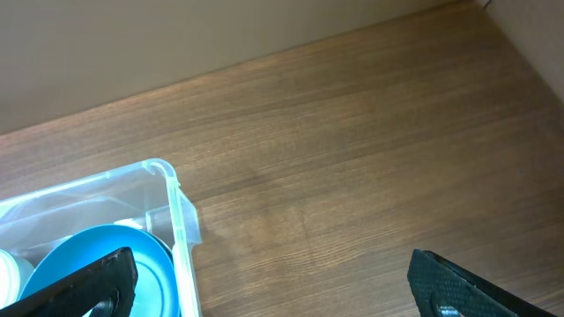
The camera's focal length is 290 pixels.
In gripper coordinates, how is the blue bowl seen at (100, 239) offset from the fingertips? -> 0.234 m left, then 0.179 m down, then 0.219 m forward.
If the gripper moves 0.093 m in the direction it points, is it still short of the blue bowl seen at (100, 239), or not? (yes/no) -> Yes.
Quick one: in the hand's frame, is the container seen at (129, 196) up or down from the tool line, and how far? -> 0.129 m down.
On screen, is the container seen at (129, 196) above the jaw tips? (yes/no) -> Yes.
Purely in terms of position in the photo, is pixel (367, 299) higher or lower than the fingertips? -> Lower.
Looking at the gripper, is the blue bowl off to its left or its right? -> Left.
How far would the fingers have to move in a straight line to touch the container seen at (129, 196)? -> 0.337 m.
